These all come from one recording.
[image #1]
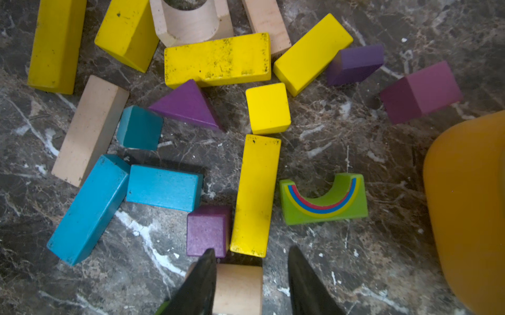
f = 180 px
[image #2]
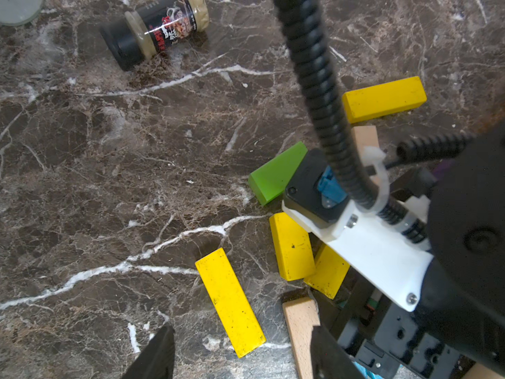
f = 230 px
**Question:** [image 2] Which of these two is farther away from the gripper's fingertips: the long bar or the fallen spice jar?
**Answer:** the fallen spice jar

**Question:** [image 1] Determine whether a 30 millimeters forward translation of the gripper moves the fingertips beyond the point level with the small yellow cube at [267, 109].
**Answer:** no

